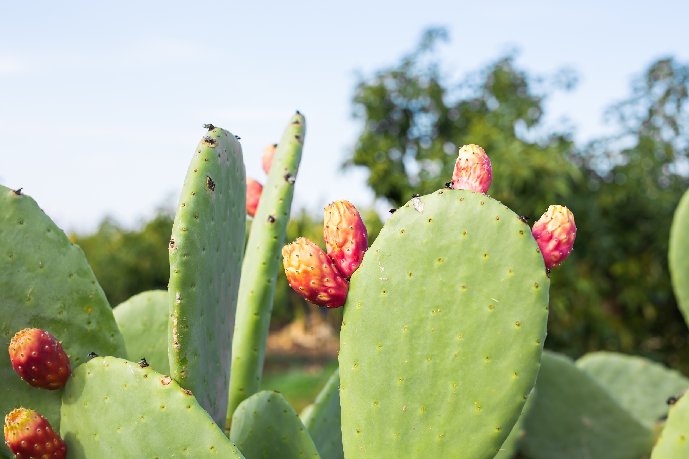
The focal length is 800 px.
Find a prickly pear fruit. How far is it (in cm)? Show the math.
Location: (344, 236)
Opposite edges: (339, 201), (350, 276)
Apparent span = √((350 − 339)² + (276 − 201)²) = 76 px
Real span ≈ 7.5 cm
Distance from the camera = focal length × real span / apparent span = 800 × 7.5 / 76 = 78.9 cm
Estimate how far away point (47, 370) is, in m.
0.802
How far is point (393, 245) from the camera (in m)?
0.771
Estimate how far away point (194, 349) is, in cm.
77.8
